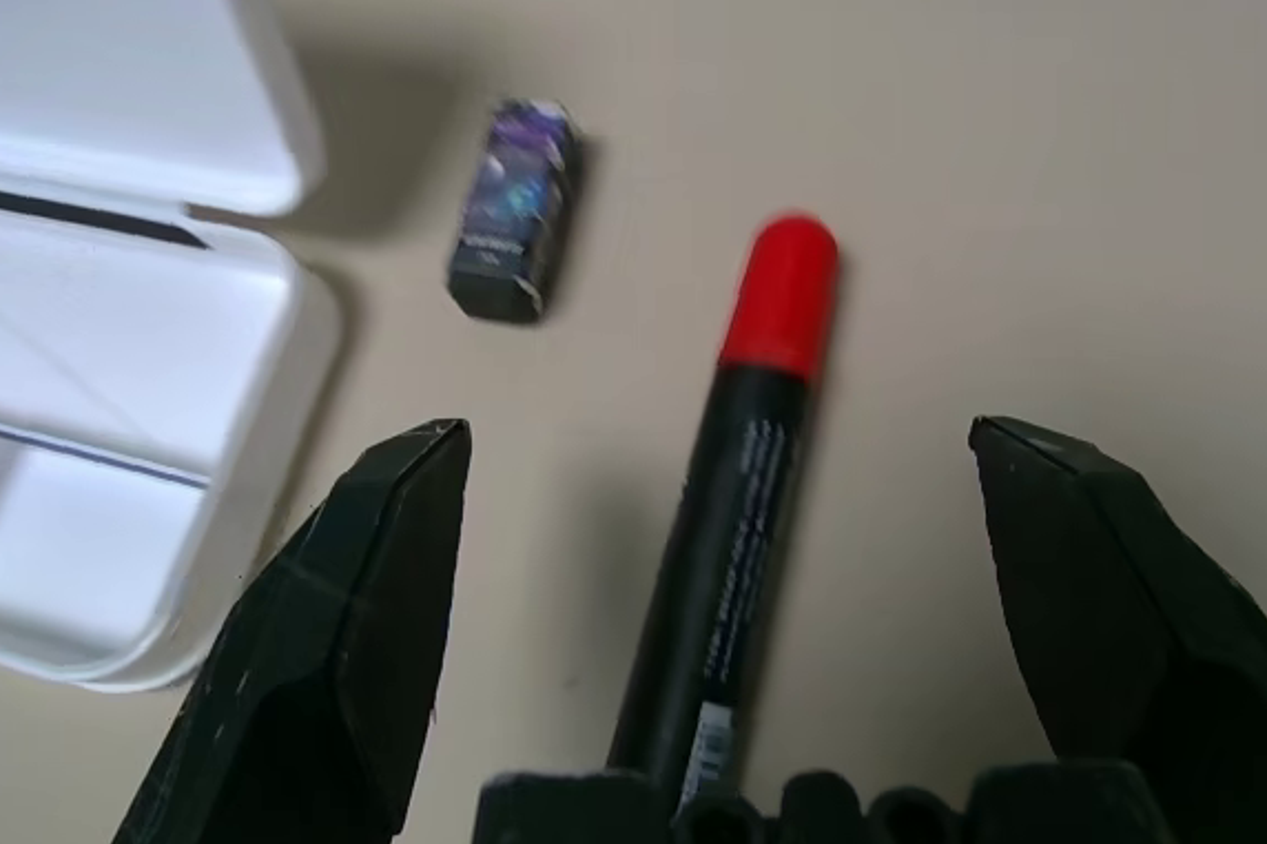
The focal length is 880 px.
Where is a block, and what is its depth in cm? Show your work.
Location: (512, 211)
Opposite edges: (491, 320), (545, 103)
Size in pixels = sqrt((545 - 491)^2 + (320 - 103)^2) = 224 px
Physical size: about 4.5 cm
Depth = focal length * physical size / size in pixels = 880 * 4.5 / 224 = 17.7 cm
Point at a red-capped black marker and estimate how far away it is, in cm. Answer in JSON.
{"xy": [720, 515], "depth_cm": 14.0}
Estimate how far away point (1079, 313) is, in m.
0.162
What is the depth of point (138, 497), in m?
0.166
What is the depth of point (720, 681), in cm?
13.4
